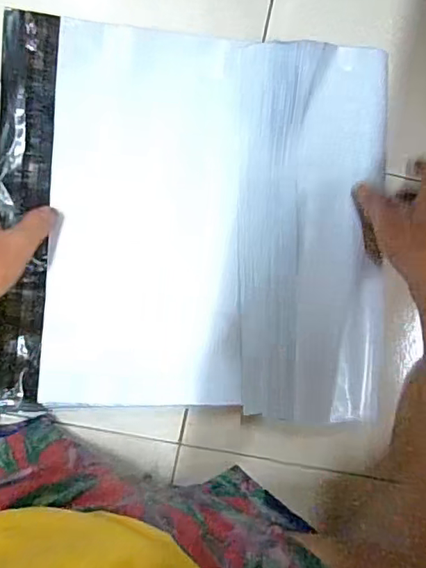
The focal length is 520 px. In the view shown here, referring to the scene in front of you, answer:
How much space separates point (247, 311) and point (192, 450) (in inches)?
5.60

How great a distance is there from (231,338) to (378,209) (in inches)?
6.95

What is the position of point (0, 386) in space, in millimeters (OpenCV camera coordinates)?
(-179, 85, 439)

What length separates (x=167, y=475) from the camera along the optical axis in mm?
512

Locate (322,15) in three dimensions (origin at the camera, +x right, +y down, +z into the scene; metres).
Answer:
(0.109, -0.267, 0.496)

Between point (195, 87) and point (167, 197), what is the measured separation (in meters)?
0.11

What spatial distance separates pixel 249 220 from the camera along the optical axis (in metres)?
0.49

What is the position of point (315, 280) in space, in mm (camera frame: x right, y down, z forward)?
(94, -4, 488)

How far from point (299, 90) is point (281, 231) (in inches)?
5.13

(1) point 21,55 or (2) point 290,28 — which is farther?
(2) point 290,28

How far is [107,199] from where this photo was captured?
0.47 metres

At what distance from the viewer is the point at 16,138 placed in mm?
429

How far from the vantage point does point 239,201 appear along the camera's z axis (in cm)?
49.2

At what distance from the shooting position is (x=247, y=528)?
44.7 cm

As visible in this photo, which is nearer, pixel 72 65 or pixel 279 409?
pixel 72 65

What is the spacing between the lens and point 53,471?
0.43 m

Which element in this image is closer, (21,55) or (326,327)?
(21,55)

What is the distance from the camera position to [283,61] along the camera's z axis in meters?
0.46

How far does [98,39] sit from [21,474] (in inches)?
14.48

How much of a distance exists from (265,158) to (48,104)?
203mm

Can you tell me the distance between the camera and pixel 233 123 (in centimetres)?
48.0
